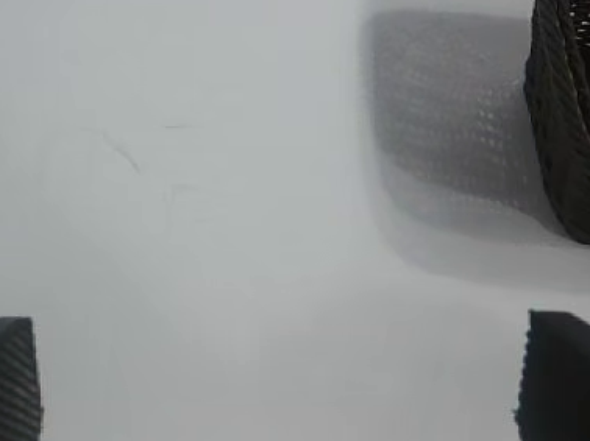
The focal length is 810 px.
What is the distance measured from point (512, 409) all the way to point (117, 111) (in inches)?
10.25

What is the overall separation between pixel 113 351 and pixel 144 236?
6.4 centimetres

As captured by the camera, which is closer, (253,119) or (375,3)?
(253,119)

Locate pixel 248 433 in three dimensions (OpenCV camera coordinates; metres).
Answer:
(-0.020, 0.092, 0.353)

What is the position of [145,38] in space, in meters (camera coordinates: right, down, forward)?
(-0.092, -0.113, 0.493)

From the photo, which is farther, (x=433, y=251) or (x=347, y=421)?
(x=433, y=251)

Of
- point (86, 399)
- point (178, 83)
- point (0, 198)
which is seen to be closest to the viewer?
point (86, 399)

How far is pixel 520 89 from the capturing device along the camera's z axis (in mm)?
507

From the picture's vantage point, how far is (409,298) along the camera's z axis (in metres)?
0.40

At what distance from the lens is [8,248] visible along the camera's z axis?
15.41 inches

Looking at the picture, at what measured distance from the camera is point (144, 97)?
0.46 meters

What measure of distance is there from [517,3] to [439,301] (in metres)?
0.26

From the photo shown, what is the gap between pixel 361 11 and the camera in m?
0.53

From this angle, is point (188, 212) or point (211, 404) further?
point (188, 212)

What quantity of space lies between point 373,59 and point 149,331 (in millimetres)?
233

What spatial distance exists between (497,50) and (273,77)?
15.3 cm

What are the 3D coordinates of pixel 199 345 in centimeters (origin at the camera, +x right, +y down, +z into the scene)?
(-4.4, 5.7, 37.4)

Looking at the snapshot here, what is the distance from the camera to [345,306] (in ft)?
1.30

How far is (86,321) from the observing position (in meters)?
0.37

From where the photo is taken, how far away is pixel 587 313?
41.1 centimetres

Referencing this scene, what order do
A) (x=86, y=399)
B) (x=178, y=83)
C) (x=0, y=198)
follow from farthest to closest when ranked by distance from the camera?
(x=178, y=83) > (x=0, y=198) > (x=86, y=399)

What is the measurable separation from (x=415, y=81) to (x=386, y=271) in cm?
14.6

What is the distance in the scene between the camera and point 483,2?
0.55 m
